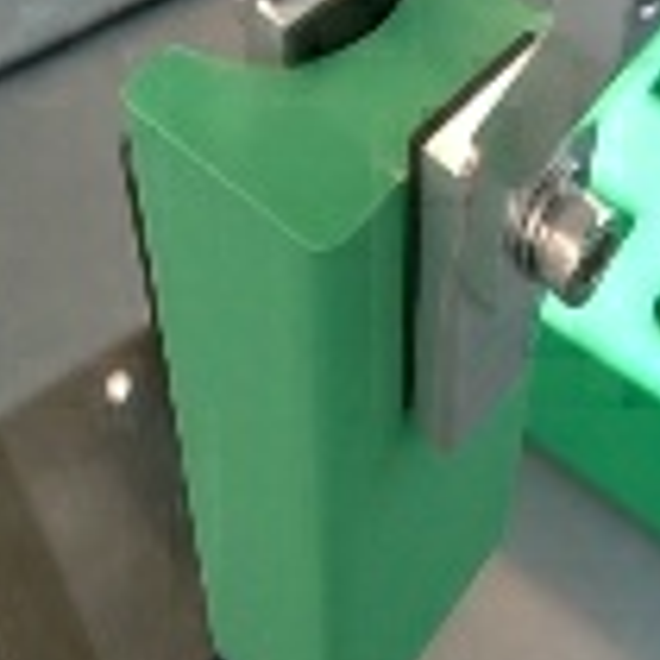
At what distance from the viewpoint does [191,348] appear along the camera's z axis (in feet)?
0.50

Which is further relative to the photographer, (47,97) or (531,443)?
(47,97)

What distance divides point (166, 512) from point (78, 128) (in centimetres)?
19.4

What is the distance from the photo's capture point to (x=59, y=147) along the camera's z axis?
1.586ft

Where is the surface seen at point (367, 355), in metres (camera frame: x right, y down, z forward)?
(0.005, 0.003, 0.137)

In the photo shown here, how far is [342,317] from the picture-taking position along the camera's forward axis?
5.10 inches

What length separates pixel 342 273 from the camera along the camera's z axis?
0.413ft

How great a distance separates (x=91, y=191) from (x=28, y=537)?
158 mm

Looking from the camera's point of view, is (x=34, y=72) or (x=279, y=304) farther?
(x=34, y=72)

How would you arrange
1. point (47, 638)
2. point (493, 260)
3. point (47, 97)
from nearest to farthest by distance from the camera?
point (493, 260), point (47, 638), point (47, 97)

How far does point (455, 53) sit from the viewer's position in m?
0.14

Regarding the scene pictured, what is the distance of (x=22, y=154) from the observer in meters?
0.48

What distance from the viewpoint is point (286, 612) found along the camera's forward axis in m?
0.17

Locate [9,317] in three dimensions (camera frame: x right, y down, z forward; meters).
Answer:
(-0.135, -0.003, 0.422)

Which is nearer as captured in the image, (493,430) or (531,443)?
(493,430)

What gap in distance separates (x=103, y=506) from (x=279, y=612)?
20.1 cm

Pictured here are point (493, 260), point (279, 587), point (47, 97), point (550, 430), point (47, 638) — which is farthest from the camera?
point (47, 97)

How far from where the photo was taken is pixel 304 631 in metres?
0.17

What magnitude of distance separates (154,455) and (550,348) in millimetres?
148

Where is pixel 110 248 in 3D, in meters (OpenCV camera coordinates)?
(-0.097, -0.026, 0.443)

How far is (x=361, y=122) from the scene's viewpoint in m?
0.13

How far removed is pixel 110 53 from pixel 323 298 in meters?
0.42

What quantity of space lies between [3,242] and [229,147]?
343 millimetres
